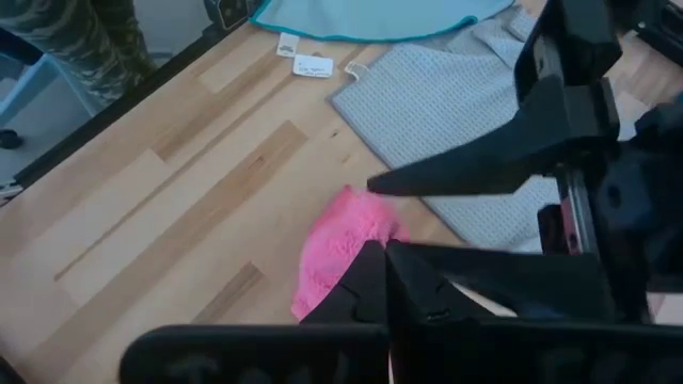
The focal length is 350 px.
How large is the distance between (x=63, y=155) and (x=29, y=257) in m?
0.113

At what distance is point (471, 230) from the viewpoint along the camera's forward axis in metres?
0.408

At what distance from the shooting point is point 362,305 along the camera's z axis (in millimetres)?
65

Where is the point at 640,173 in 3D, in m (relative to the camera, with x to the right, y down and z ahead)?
(0.101, -0.007, 0.117)

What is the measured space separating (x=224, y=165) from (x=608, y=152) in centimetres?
36.3

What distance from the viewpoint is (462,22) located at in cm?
48.8

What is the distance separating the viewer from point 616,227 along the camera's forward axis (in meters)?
0.119

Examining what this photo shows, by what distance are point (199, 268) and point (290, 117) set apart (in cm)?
20.4

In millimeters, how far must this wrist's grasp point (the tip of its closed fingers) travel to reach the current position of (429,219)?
315

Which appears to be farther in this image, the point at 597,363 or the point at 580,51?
the point at 580,51

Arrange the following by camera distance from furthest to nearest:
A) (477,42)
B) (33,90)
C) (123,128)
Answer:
(33,90), (477,42), (123,128)

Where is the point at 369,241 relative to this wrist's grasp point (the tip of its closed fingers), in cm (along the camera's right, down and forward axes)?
(-0.3, -0.4, -0.4)

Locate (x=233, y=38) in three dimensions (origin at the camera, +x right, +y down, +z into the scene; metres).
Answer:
(-0.145, -0.205, 0.454)

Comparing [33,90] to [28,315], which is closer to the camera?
[28,315]

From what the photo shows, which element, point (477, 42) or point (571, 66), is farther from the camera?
point (477, 42)

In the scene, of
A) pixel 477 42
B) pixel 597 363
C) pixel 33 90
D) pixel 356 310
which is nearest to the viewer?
pixel 597 363

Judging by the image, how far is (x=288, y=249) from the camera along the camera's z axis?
0.382m

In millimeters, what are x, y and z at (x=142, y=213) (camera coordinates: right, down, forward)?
(-219, 21, 376)

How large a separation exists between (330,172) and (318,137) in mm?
48

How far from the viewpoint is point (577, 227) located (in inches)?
5.19

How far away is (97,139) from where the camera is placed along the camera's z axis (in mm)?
394

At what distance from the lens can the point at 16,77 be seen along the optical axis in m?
1.078

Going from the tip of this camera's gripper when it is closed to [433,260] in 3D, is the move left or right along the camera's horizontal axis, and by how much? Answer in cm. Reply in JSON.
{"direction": "right", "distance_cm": 2.4}

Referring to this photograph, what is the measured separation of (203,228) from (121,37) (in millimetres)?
682

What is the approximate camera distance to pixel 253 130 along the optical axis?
0.419 metres

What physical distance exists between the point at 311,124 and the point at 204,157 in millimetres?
132

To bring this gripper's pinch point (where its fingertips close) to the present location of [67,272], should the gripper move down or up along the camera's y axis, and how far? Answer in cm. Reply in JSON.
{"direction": "down", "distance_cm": 6.1}
